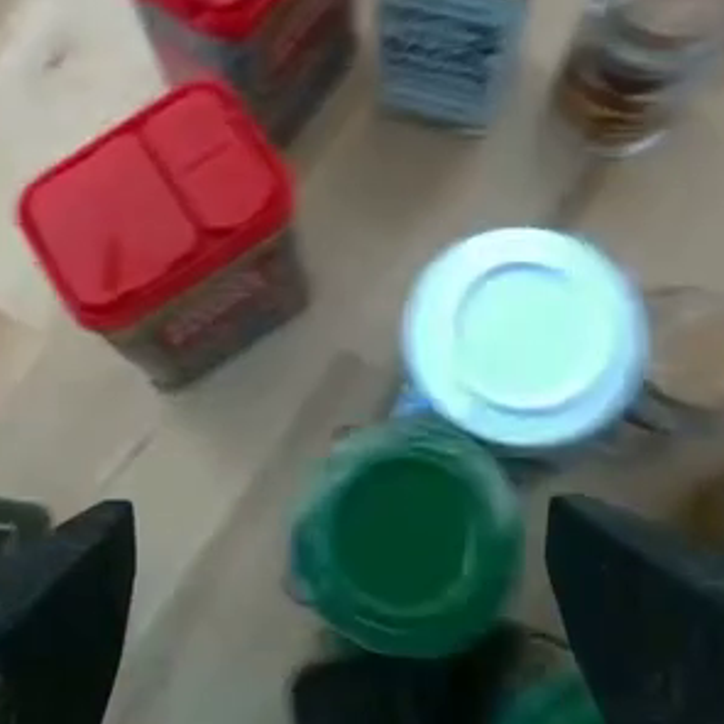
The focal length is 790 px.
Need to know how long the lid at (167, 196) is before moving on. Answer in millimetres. 64 millimetres
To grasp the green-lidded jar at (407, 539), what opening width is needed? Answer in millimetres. 42 millimetres
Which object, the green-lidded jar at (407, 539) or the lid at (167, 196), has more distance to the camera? the lid
